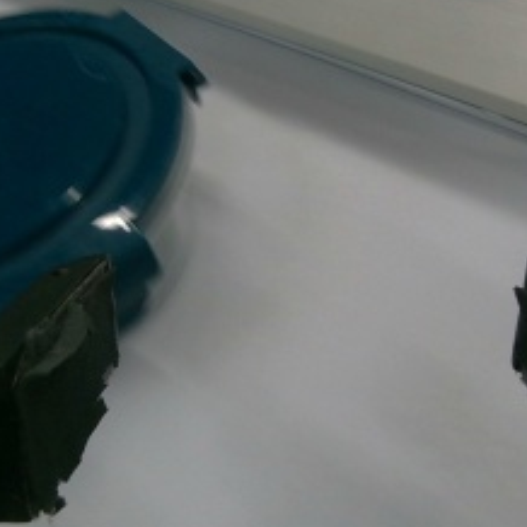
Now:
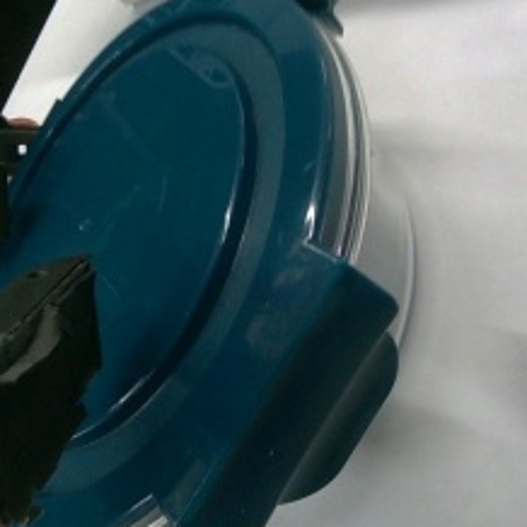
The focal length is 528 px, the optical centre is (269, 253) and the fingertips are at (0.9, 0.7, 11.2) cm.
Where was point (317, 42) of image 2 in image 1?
[183, 104]
